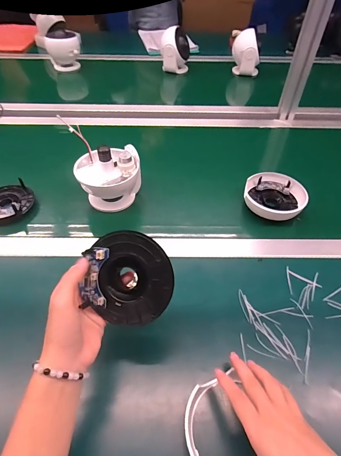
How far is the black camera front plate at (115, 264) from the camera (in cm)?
30.7
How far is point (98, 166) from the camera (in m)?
0.499
